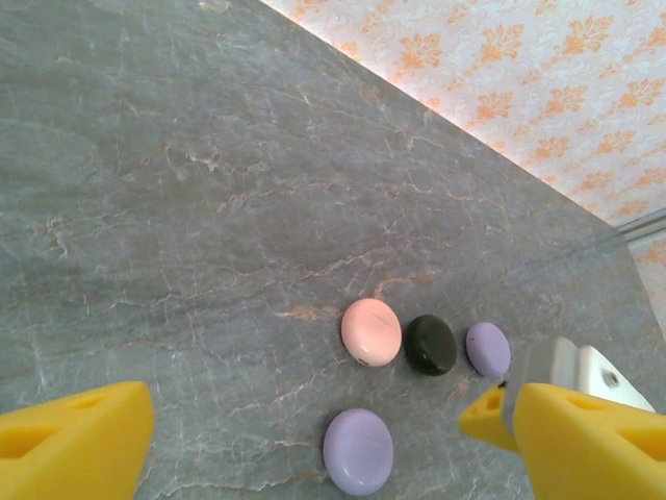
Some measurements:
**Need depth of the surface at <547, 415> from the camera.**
8.1 cm

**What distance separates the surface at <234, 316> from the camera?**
25.7 cm

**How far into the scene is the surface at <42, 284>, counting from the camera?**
20.4 cm

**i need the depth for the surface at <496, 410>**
24.0 cm

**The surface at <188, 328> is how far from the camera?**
23.7 cm

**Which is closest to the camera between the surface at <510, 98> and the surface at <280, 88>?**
The surface at <280, 88>

